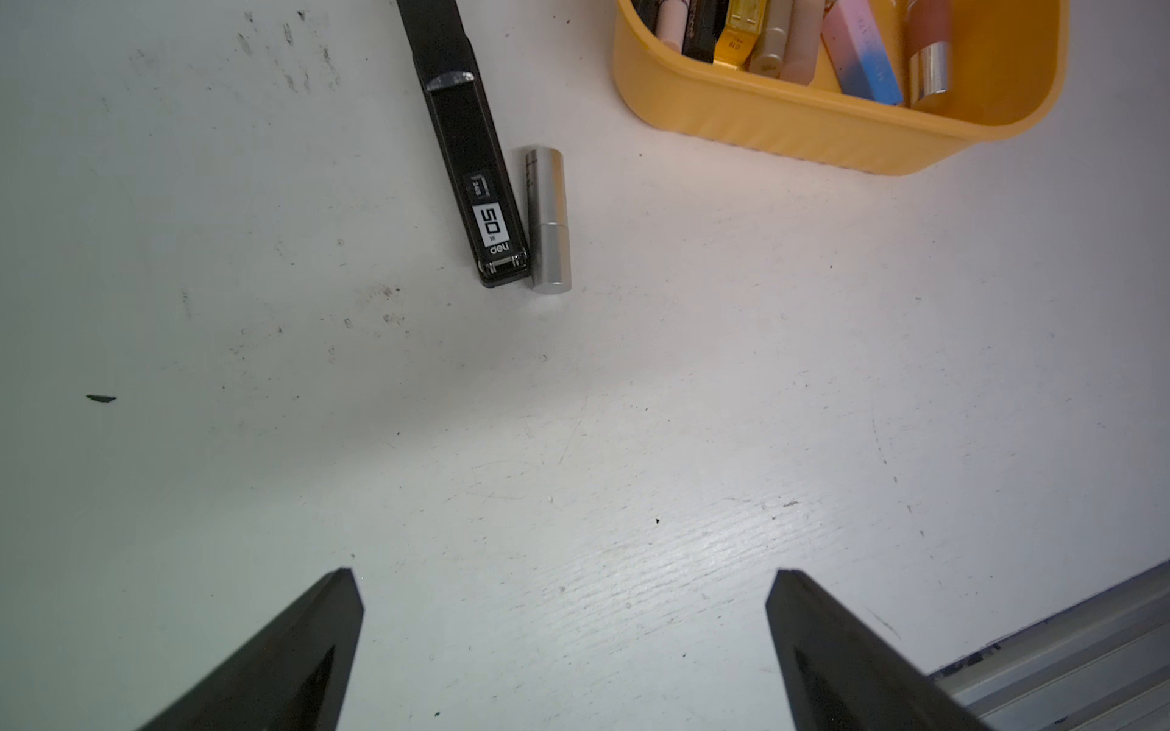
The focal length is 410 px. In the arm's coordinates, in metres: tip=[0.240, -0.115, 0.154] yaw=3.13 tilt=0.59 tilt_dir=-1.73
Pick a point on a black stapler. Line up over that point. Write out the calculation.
Black stapler: pixel (472, 184)
Where the gripper would land: (553, 484)
Error right in the image: about -0.043 m
Error up in the image: about 0.146 m
Image right, in the arm's axes = (cos(yaw), sin(yaw)) = (cos(3.13), sin(3.13)) = (-1.000, 0.012)
Image up, in the arm's axes = (-sin(yaw), cos(yaw)) = (-0.012, -1.000)
Move = error right * image right + error up * image up = -0.043 * (-1.000, 0.012) + 0.146 * (-0.012, -1.000) = (0.041, -0.147) m
Target = tip + move = (0.240, -0.115) + (0.041, -0.147) = (0.281, -0.262) m
Distance to move = sqrt(0.041^2 + (-0.147)^2) = 0.153 m
Lined up before the move (within 0.02 m)? 0.153 >= 0.02, so no
